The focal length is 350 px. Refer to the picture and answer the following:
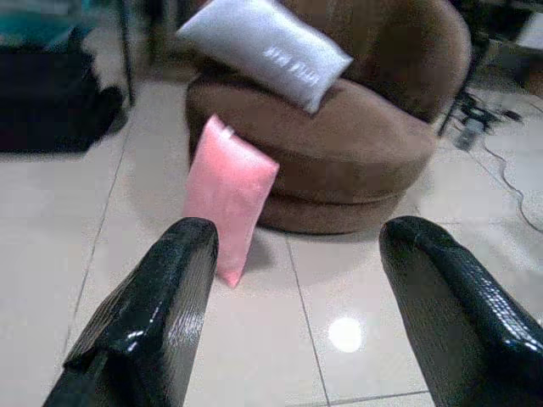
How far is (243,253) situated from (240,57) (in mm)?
503

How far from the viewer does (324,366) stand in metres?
0.807

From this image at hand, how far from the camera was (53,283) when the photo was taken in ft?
2.788

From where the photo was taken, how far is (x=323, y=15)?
115.3 centimetres

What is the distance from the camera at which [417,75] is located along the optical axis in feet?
3.406

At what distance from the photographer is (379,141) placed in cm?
90.2

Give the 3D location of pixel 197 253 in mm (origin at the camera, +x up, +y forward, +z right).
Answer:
(-12, 80, -18)

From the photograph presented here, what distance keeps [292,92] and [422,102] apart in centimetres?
43.4

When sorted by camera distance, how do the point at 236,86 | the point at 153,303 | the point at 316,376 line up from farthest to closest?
the point at 236,86, the point at 316,376, the point at 153,303

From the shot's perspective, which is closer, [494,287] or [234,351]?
[494,287]

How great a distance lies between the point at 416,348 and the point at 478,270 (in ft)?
0.091

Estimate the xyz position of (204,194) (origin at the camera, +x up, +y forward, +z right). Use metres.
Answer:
(0.021, 0.836, -0.166)

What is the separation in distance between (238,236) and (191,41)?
1.703 ft

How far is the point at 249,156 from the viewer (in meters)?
0.802

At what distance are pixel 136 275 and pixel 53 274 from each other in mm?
971

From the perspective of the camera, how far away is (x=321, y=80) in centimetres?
87.8

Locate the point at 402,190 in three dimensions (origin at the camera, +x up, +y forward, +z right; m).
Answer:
(0.039, 1.039, 0.385)

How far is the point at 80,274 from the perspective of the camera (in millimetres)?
881

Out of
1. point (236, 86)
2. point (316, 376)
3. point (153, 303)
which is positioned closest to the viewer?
point (153, 303)

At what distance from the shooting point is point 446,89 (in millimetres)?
1002

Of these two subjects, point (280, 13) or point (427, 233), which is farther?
point (280, 13)

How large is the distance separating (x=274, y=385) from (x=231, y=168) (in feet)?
1.605

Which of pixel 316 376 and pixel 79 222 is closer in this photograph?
pixel 316 376
